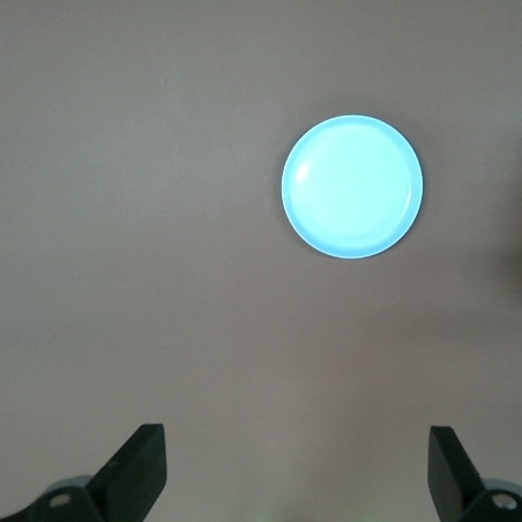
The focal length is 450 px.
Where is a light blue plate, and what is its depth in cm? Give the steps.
Location: (352, 181)
Opposite edges: (352, 116), (352, 258)
Size in the image = 258 - 116 = 142 px
Real size ≈ 18.5 cm
Distance from the camera = focal length · real size / size in the image = 450 · 18.5 / 142 = 58.6 cm
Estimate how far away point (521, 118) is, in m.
0.583
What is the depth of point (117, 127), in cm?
60.7
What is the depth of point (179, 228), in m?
0.629
